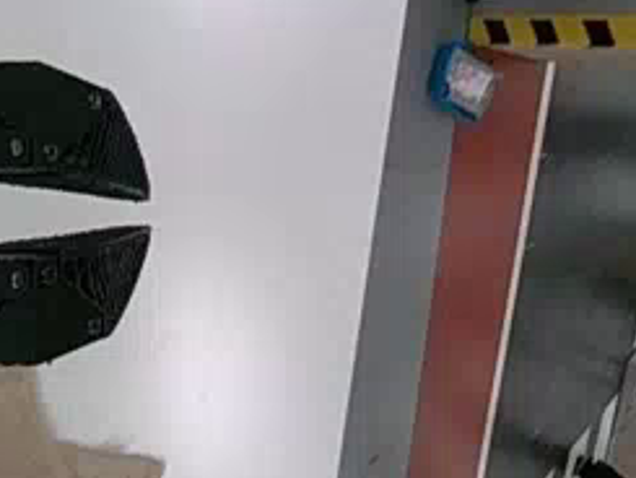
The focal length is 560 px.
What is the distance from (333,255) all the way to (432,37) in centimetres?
163.7

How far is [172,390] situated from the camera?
484 mm

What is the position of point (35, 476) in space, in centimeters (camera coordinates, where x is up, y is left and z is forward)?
(-16.6, 19.7, 40.5)

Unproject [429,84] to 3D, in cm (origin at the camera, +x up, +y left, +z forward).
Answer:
(57.3, -41.4, 204.3)

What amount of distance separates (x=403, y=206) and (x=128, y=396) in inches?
68.67

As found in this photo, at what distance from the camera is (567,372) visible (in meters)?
4.364

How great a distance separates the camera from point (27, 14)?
0.340m

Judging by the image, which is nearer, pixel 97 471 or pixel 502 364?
pixel 97 471

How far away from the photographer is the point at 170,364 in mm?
476

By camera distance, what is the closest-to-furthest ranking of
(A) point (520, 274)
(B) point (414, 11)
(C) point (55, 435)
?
(C) point (55, 435) → (B) point (414, 11) → (A) point (520, 274)

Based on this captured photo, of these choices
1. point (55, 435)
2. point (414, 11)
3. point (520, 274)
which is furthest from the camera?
point (520, 274)

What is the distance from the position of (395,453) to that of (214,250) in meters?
2.300

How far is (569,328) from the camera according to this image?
4.148 meters

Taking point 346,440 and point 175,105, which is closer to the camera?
point 175,105

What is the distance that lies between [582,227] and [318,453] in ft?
12.193

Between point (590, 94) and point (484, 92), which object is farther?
point (590, 94)

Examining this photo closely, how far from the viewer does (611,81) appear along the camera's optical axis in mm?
3595

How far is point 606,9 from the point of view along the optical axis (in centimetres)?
179.4

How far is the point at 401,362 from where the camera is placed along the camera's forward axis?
2.368 metres

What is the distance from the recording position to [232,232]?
48.9 cm

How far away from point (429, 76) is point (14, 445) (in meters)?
1.910

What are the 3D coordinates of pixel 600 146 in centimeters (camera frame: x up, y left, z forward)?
(63.3, -194.0, 374.5)

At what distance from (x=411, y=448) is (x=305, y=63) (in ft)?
8.097
